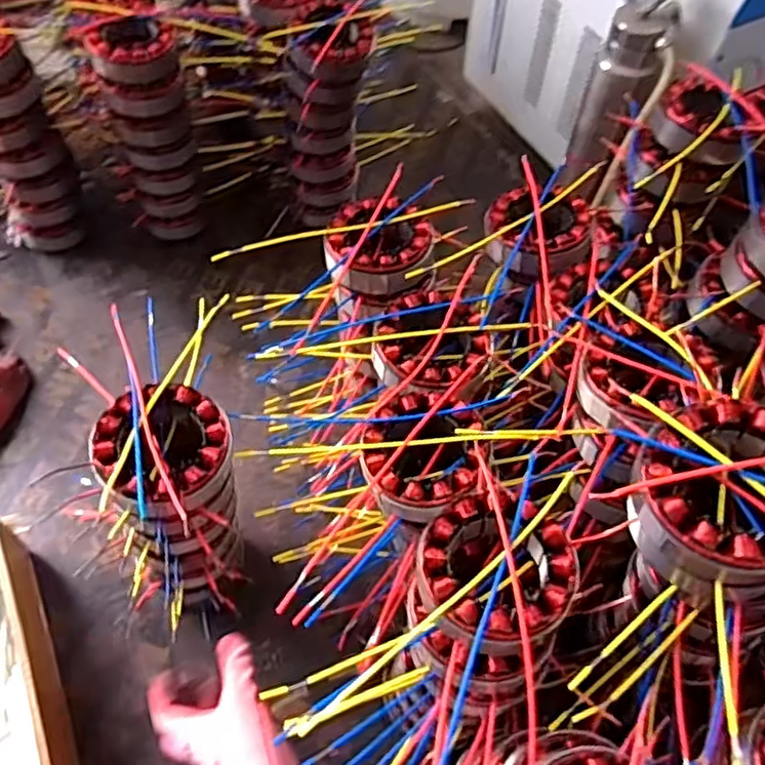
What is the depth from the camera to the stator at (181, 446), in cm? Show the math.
Edge pixels: (88, 450), (232, 450)
Actual size across the line of sight ≈ 9.6 cm
Apparent size = 232 - 88 = 144 px
Focal length ≈ 670 px
Depth = focal length × actual size / apparent size = 670 × 9.6 / 144 = 44.7 cm
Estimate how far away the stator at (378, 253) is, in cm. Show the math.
Edge pixels: (323, 243), (434, 243)
Actual size across the line of sight ≈ 9.2 cm
Apparent size = 434 - 323 = 111 px
Depth = focal length × actual size / apparent size = 670 × 9.2 / 111 = 55.5 cm
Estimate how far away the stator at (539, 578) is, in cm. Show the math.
Edge pixels: (500, 490), (500, 656)
Actual size across the line of sight ≈ 9.3 cm
Apparent size = 656 - 490 = 166 px
Depth = focal length × actual size / apparent size = 670 × 9.3 / 166 = 37.5 cm
